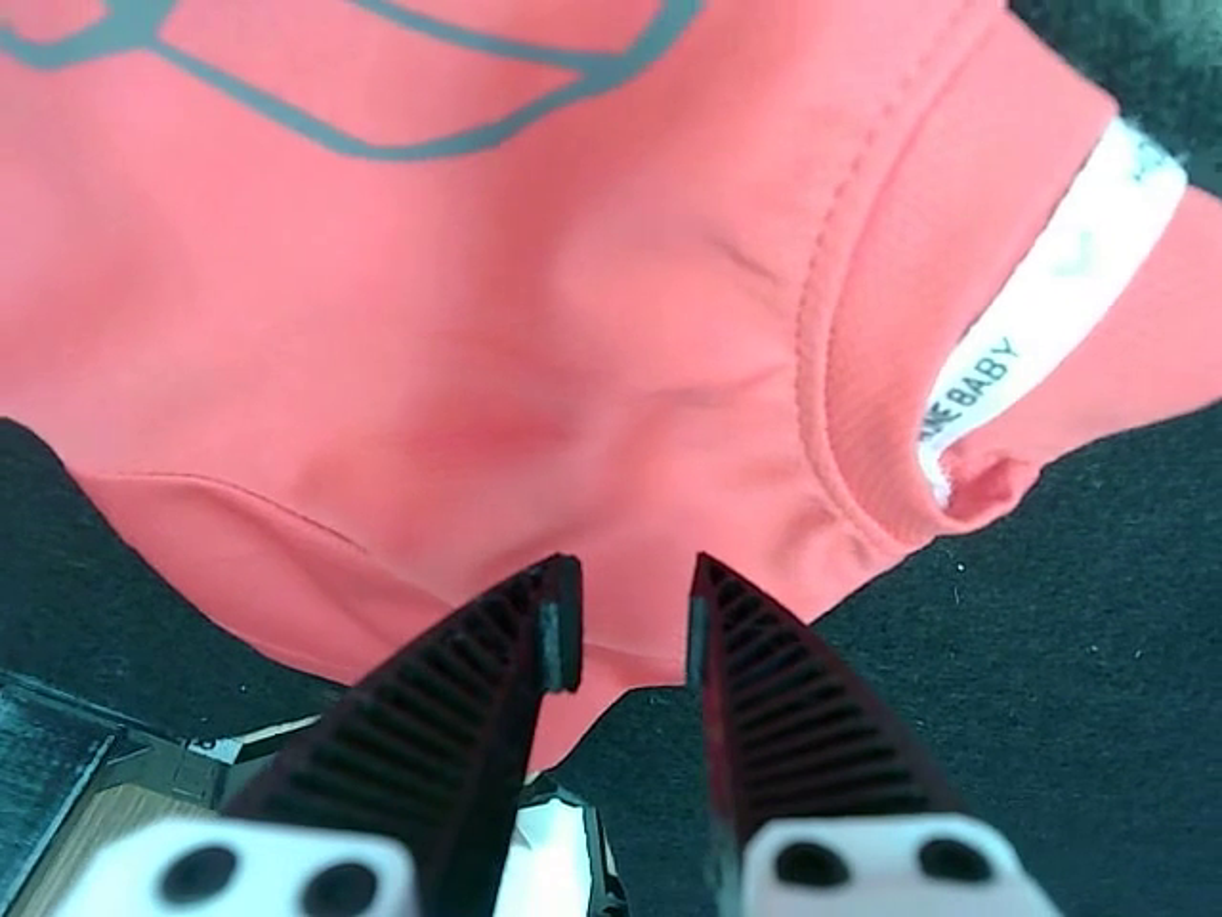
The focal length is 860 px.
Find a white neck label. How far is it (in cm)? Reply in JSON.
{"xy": [1039, 323], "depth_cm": 11.2}
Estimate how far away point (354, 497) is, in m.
0.17
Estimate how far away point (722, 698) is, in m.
0.10
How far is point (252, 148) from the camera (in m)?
0.13
